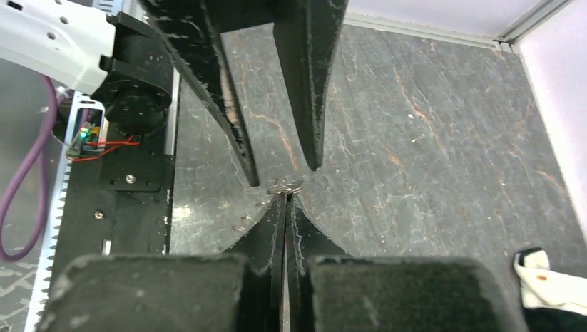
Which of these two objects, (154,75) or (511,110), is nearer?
(154,75)

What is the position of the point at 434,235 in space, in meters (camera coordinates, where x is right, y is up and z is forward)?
(0.215, -0.106, 0.472)

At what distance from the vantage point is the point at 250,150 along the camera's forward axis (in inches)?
5.26

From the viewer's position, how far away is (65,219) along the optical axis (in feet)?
1.122

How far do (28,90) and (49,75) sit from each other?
16.7 cm

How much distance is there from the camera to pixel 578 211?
0.573m

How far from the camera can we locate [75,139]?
0.366 meters

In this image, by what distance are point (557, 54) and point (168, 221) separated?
31.71 inches

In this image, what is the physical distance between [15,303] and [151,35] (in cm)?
30.5

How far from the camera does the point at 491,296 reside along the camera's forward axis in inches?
1.22

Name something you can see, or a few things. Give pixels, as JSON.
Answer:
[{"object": "small silvery keyring", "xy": [284, 188]}]

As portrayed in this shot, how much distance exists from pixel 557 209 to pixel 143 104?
693 millimetres

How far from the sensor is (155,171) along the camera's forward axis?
381mm

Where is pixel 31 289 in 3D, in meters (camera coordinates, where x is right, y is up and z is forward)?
(-0.273, -0.129, 0.315)

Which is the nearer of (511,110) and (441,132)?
(441,132)

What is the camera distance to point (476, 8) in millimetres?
656

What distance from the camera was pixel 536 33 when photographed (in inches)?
26.89

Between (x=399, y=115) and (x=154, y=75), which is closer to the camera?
(x=154, y=75)
